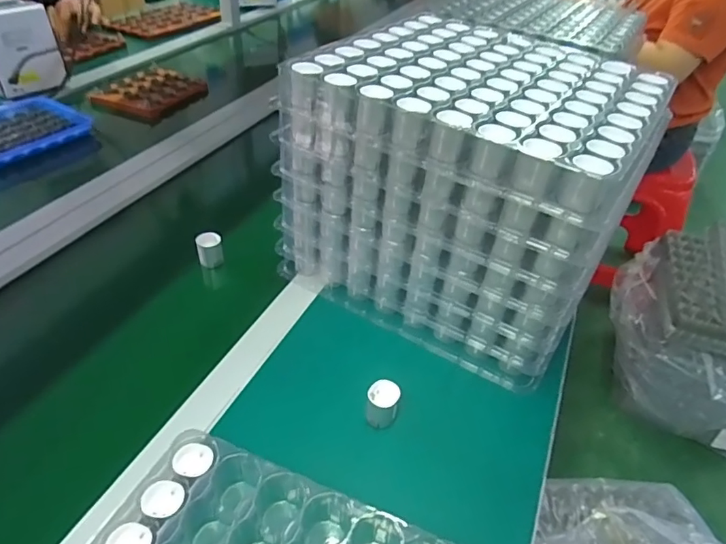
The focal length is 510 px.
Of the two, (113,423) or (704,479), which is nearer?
(113,423)

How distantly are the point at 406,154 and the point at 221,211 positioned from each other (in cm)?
130.6

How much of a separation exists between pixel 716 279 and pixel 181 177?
4.813ft

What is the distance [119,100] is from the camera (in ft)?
3.347

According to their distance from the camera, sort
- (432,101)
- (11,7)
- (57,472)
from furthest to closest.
(11,7)
(57,472)
(432,101)

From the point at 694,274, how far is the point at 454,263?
3.761 feet

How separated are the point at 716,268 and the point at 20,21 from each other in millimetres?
1658

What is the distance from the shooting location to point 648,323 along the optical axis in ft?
4.338

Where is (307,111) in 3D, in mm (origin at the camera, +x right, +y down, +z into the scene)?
(-55, -159, 512)

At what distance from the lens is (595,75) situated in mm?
560

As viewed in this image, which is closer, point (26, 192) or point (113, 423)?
point (113, 423)

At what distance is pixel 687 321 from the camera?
1.211 meters

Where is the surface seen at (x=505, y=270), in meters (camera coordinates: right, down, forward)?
(0.132, -0.001, 0.466)

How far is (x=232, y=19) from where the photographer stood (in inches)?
60.90

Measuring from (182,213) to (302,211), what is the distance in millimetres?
1098

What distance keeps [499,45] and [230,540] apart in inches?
23.03

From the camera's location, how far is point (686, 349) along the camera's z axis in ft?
4.029

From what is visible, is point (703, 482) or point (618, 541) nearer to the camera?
point (618, 541)

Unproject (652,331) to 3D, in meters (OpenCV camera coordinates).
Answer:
(0.761, 0.156, 1.316)

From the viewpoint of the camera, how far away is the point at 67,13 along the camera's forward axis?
1270 millimetres

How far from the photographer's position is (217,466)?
1.334ft

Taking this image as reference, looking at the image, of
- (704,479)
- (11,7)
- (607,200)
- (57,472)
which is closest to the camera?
(607,200)

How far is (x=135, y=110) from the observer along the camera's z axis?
3.333 ft
